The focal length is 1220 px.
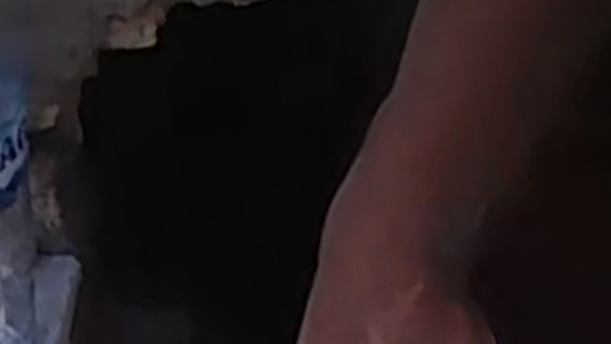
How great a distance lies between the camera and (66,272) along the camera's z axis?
0.815 metres

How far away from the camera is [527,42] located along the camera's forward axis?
1.354 ft

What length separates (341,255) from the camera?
0.377 m

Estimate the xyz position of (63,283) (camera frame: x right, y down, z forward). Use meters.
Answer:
(-0.160, 0.074, 0.811)

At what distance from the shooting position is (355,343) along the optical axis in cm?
36.1

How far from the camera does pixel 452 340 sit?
0.359 metres

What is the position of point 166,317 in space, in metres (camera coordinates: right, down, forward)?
(-0.182, 0.189, 1.605)

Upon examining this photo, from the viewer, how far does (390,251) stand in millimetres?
370

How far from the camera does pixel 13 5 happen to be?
0.718 m

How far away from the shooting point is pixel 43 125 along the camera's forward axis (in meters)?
0.815

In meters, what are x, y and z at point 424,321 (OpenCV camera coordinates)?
(0.035, 0.044, 0.359)

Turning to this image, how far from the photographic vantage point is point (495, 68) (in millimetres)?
410
